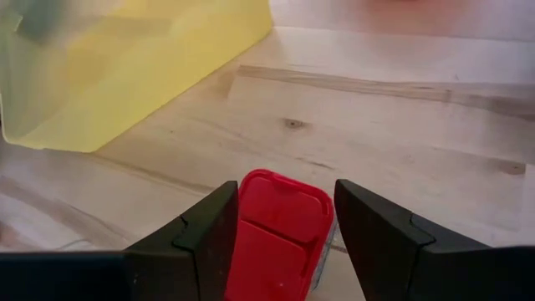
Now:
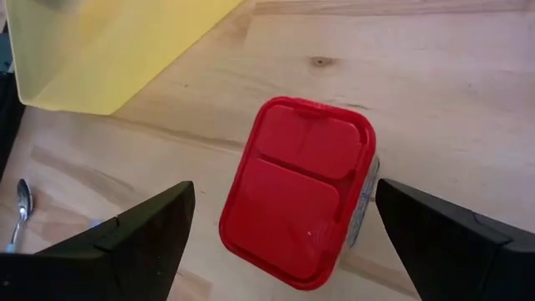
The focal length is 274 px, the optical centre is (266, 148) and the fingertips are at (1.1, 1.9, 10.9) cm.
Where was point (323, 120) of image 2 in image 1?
[294, 193]
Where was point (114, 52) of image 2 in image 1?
[108, 100]
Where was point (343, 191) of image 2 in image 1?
[308, 252]
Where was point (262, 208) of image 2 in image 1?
[245, 263]
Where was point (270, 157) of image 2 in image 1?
[253, 221]
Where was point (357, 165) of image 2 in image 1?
[319, 233]
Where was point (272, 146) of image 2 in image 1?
[254, 212]
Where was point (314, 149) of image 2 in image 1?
[287, 217]
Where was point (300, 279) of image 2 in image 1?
out of view
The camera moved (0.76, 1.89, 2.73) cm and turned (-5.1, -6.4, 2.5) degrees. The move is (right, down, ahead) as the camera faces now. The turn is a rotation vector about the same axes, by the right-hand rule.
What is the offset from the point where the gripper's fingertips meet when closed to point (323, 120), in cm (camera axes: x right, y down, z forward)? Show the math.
Match in image 1: (294, 193)
Lens distortion: small
Without the rotation = (294, 193) rotated by (5.1, 6.4, -2.5) degrees = (326, 167)
Parallax in y = 167 - 120 = 47 px
Pixels from centre = 167 - 148 = 19 px
Depth = (focal length · move down - pixels from centre · move ahead) / parallax = (274 · 1.89 - 19 · 2.73) / 47 = (517.86 - 51.87) / 47 = 465.99 / 47 = 9.9 cm
Right of the camera = (x - centre x) · depth / focal length = (323 - 266) · 9.9 / 274 = 2.1 cm
Down from the camera = (y - centre y) · depth / focal length = (120 - 148) · 9.9 / 274 = -1.0 cm
Offset = (right, down, depth) - fingertips = (2.1, -1.0, 9.9) - (1.1, 1.9, 10.9) = (1.0, -2.9, -1.0) cm
If I closed now, would that point be between the fingertips? no
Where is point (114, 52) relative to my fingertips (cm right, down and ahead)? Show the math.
Match in image 1: (108, 100)
Lens distortion: small
Without the rotation = (108, 100) rotated by (5.1, 6.4, -2.5) degrees = (142, 84)
Parallax in y = 84 - 52 = 32 px
Pixels from centre = 84 - 148 = -64 px
Depth = (focal length · move down - pixels from centre · move ahead) / parallax = (274 · 1.89 - (-64) · 2.73) / 32 = (517.86 - (-174.72)) / 32 = 692.58 / 32 = 21.6 cm
Right of the camera = (x - centre x) · depth / focal length = (114 - 266) · 21.6 / 274 = -12.0 cm
Down from the camera = (y - centre y) · depth / focal length = (52 - 148) · 21.6 / 274 = -7.6 cm
Offset = (right, down, depth) - fingertips = (-12.0, -7.6, 21.6) - (1.1, 1.9, 10.9) = (-13.1, -9.5, 10.7) cm
If I closed now, would that point be between the fingertips? no
